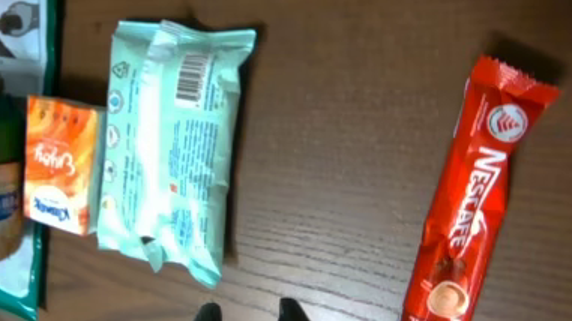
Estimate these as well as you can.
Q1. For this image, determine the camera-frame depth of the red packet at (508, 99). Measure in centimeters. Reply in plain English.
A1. From where the picture was taken, the red packet at (508, 99) is about 19.2 cm away.

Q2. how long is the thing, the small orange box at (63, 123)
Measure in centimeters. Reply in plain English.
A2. Based on the photo, the length of the small orange box at (63, 123) is estimated at 7.3 cm.

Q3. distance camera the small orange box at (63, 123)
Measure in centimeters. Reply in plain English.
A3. The camera is separated from the small orange box at (63, 123) by 27.3 cm.

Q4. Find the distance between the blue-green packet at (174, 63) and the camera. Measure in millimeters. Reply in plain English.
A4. In camera coordinates, the blue-green packet at (174, 63) has a depth of 248 mm.

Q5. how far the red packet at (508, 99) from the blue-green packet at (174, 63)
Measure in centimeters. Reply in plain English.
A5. The actual distance between the red packet at (508, 99) and the blue-green packet at (174, 63) is close to 15.3 cm.

